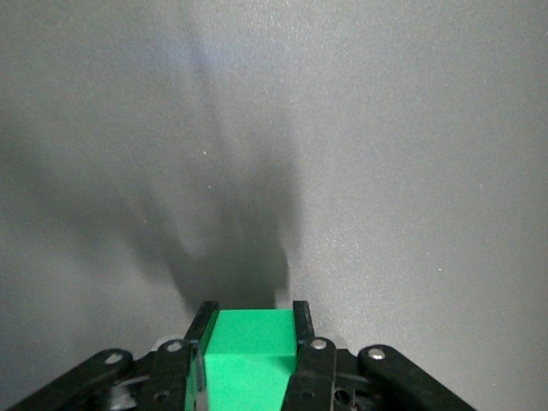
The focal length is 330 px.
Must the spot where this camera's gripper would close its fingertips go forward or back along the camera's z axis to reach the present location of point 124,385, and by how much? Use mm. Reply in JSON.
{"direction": "back", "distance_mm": 59}

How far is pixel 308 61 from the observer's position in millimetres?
148

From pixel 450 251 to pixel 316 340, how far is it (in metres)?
0.107

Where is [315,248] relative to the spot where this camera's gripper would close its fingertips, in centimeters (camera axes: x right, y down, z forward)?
(3.1, -4.2, 1.0)

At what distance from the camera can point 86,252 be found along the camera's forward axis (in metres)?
0.162

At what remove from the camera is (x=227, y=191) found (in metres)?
0.161

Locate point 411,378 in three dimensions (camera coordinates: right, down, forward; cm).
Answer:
(4.0, 5.0, 9.7)

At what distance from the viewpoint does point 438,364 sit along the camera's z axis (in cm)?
20.4

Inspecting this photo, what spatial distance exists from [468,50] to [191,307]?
0.613ft

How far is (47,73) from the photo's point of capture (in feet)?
0.455

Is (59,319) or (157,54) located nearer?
(157,54)

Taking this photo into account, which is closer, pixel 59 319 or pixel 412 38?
pixel 412 38

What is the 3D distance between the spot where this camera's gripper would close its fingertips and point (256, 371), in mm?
41

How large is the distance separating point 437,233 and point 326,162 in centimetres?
7.5

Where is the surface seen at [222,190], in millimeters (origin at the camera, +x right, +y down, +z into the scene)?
(-26, -9, 161)

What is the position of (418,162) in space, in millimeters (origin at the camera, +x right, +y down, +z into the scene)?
(71, -24, 167)

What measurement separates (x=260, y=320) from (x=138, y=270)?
0.070 m

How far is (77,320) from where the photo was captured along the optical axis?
0.563ft

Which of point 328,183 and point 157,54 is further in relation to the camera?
point 328,183

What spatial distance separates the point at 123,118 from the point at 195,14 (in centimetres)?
5.4

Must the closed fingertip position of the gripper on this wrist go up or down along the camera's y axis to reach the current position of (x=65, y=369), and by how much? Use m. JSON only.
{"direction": "down", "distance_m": 0.025}

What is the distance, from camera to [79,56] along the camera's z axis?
138 mm

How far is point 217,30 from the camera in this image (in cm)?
14.1

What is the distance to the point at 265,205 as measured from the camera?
16.5cm

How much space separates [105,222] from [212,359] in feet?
0.278
